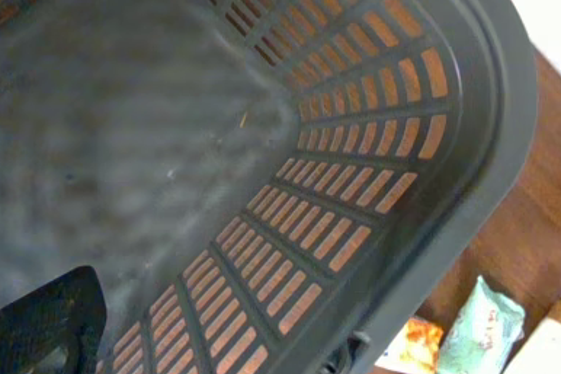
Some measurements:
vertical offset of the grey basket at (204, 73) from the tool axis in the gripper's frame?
down: 7.2 cm
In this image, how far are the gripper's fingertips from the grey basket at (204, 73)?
about 35.3 cm
